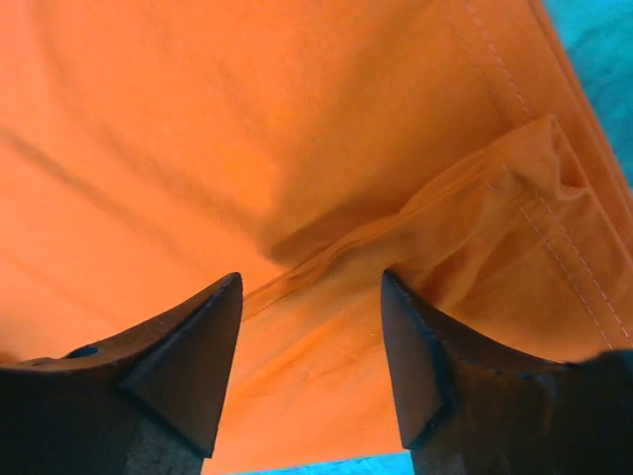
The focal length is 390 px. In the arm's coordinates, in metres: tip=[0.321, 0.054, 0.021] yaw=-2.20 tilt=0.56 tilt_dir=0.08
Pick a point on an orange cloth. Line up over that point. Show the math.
Orange cloth: at (302, 145)
Where the gripper would land: (319, 272)
Gap right in the picture ≈ -0.007 m
Gap up in the picture ≈ 0.049 m
Picture right, in the arm's axes = (cos(yaw), sin(yaw)) = (cos(-2.20), sin(-2.20)) = (-0.589, -0.808)
Picture up, in the arm's axes = (-sin(yaw), cos(yaw)) = (0.808, -0.589)
Move = gap right * picture right + gap up * picture up = -0.007 * (-0.589, -0.808) + 0.049 * (0.808, -0.589) = (0.044, -0.023) m
Goal = tip + move = (0.321, 0.054) + (0.044, -0.023) = (0.365, 0.031) m
Distance to move = sqrt(0.044^2 + (-0.023)^2) = 0.050 m
Lined up before the move (within 0.02 m)? 0.050 >= 0.02, so no
